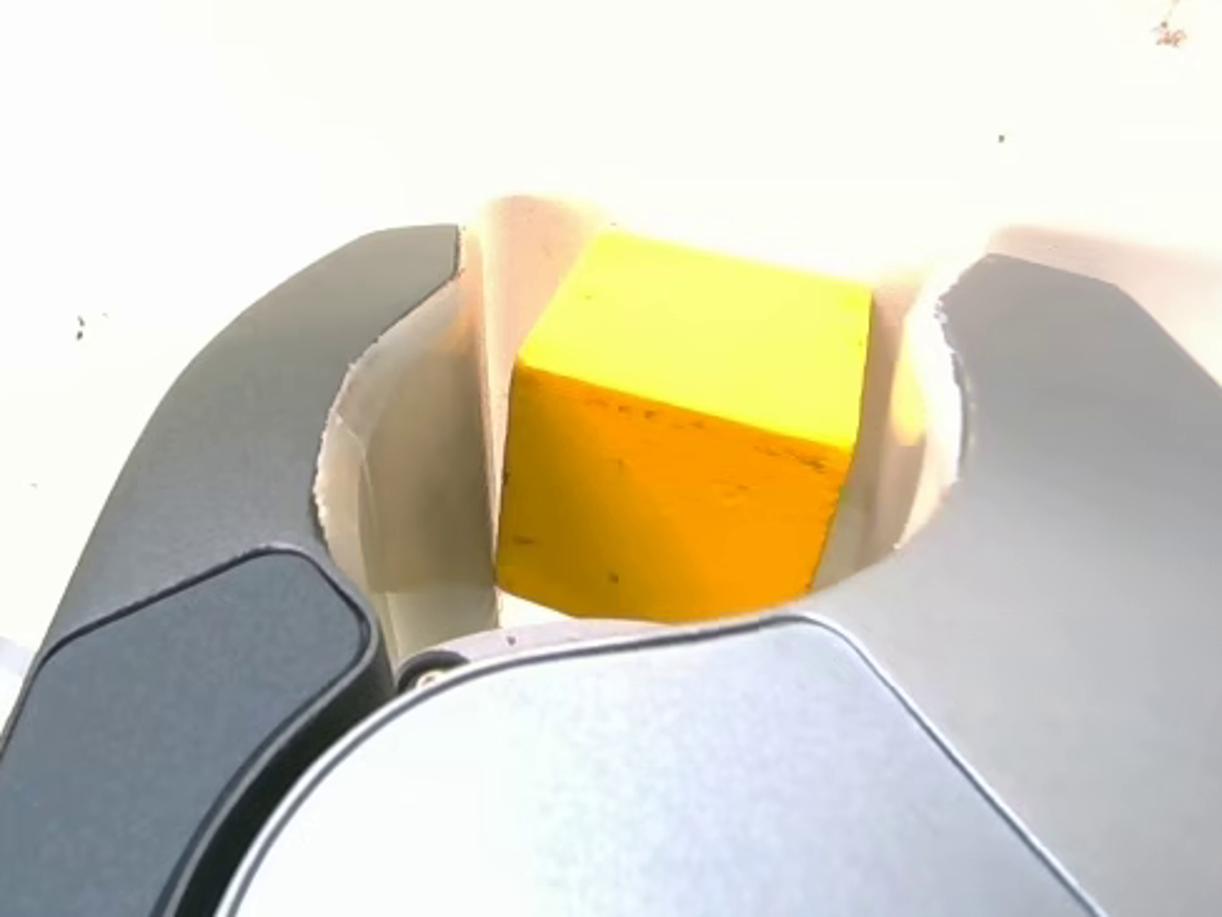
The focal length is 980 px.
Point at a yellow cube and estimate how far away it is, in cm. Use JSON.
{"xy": [687, 382], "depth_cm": 11.7}
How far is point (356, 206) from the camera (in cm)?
16.5
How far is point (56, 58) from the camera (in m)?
0.173
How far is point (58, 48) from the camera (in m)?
0.172
